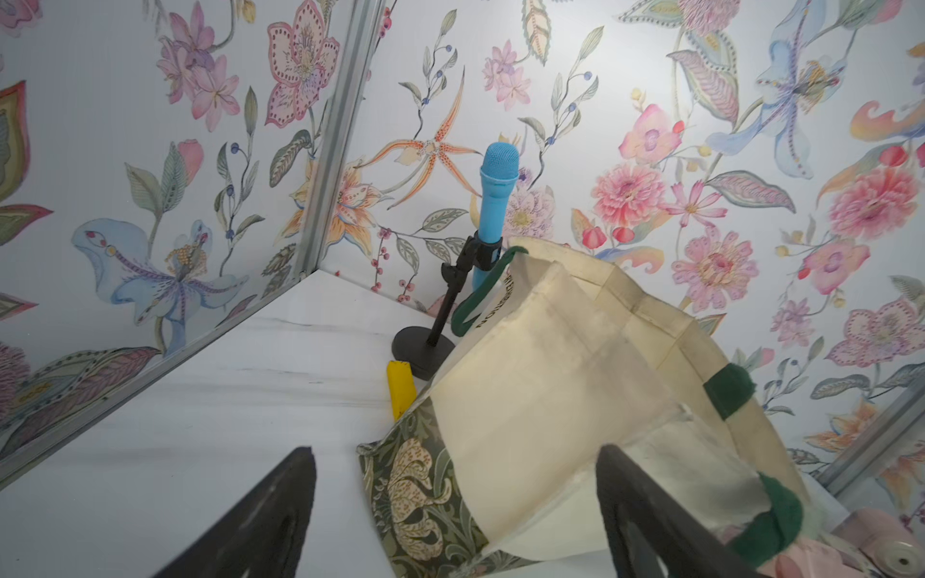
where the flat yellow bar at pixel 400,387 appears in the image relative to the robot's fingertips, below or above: above
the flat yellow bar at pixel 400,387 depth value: 15.9 inches
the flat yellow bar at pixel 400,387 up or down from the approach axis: down
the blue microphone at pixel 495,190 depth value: 15.8 inches
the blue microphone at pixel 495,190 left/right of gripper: right
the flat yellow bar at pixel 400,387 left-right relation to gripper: left
